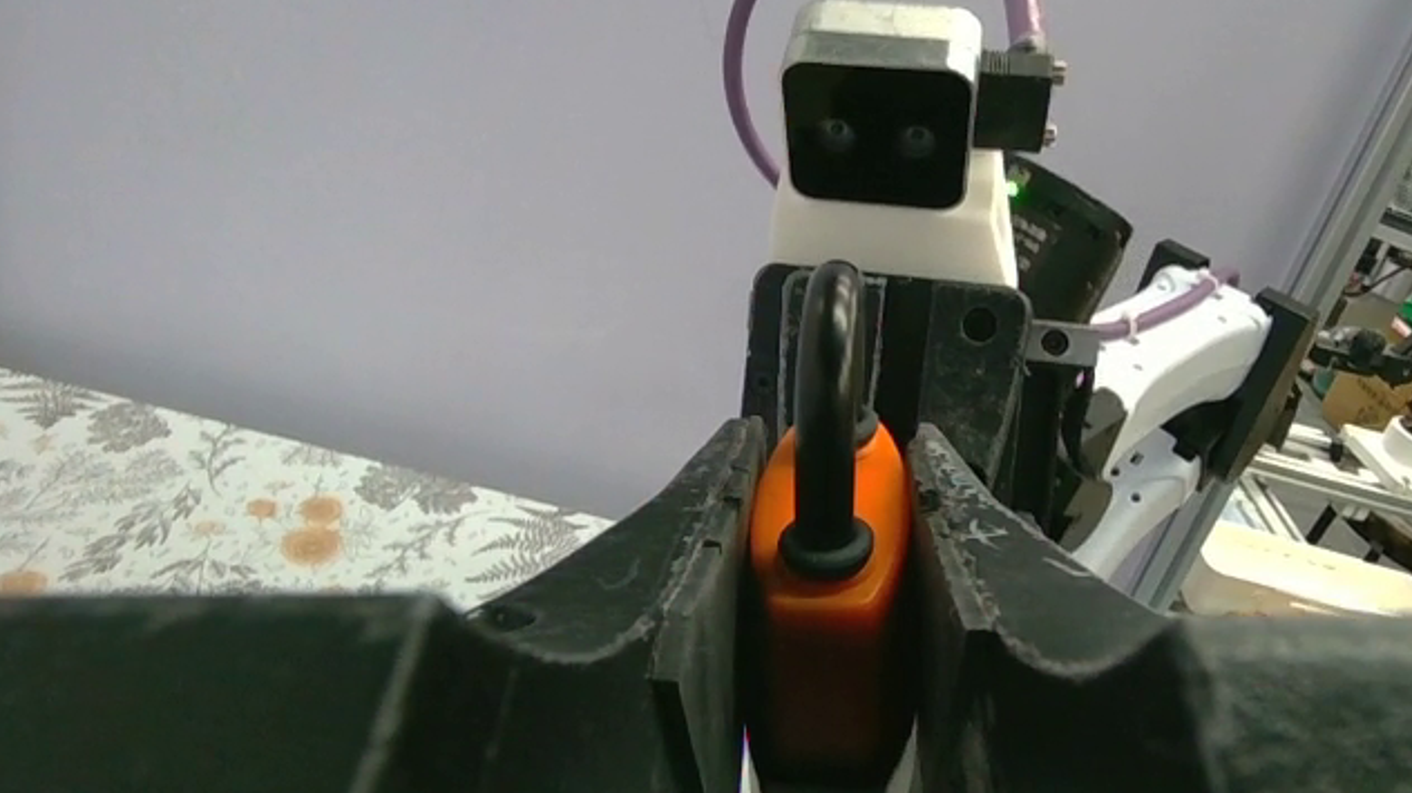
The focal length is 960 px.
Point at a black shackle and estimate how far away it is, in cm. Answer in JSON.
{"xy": [829, 338], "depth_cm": 10.6}
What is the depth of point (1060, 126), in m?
0.70
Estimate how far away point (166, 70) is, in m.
0.69
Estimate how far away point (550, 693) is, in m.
0.05
